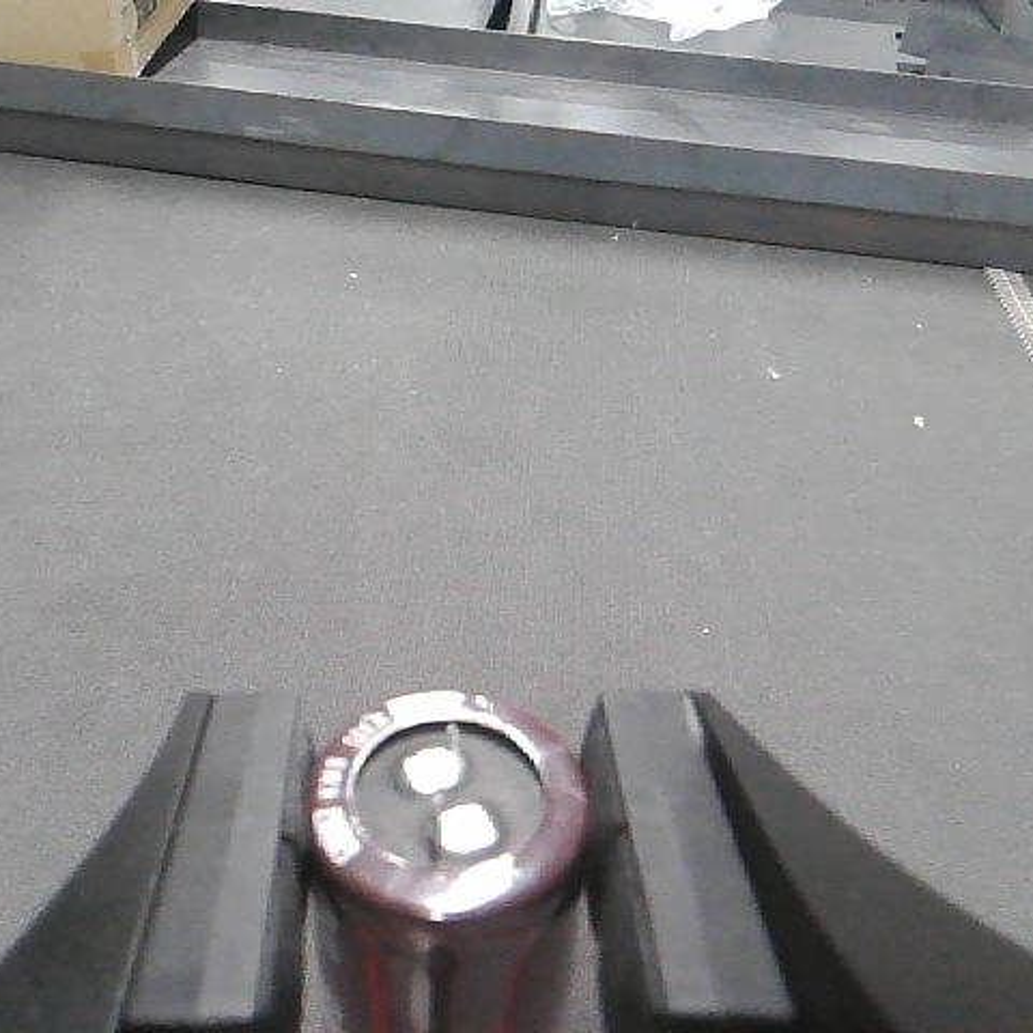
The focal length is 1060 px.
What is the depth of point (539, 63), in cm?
109.6
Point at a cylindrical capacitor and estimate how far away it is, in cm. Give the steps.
Position in the image: (450, 797)
Endpoints: (317, 861), (579, 861)
Apparent size = 579 - 317 = 262 px
Actual size ≈ 2.4 cm
Depth = focal length * actual size / apparent size = 1060 * 2.4 / 262 = 9.7 cm
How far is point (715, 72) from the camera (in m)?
1.074
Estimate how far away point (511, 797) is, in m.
0.103
